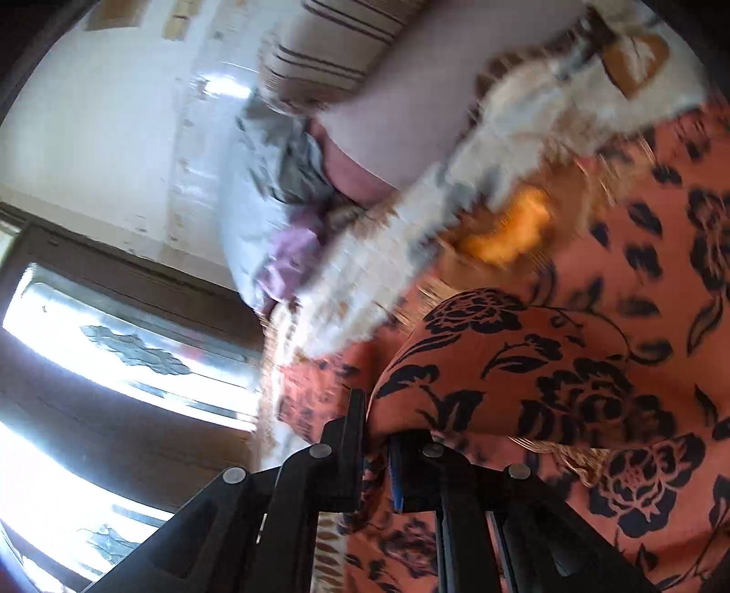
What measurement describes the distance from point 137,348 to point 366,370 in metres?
1.098

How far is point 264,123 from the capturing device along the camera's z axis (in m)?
0.490

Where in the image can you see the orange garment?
(525, 365)

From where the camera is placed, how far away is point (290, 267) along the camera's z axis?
0.534 meters

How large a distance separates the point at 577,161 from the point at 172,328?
1290 mm

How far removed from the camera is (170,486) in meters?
0.710

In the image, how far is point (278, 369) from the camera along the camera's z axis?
644 millimetres

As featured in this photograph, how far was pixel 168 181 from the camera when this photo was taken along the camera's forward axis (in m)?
0.712

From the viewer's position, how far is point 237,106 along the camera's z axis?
51.9 cm

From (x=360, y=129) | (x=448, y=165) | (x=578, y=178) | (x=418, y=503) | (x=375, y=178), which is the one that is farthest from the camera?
(x=375, y=178)

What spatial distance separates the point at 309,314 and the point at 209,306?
0.781 m

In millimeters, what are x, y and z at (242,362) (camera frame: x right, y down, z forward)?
(-554, 179, 1115)

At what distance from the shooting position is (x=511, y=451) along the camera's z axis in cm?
14.0

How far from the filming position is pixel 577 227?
141mm

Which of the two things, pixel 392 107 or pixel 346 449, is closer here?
pixel 346 449

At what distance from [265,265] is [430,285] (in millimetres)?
501

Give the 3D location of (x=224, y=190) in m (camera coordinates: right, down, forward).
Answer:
(-0.440, -0.392, 0.696)

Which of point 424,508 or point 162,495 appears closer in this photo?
point 424,508
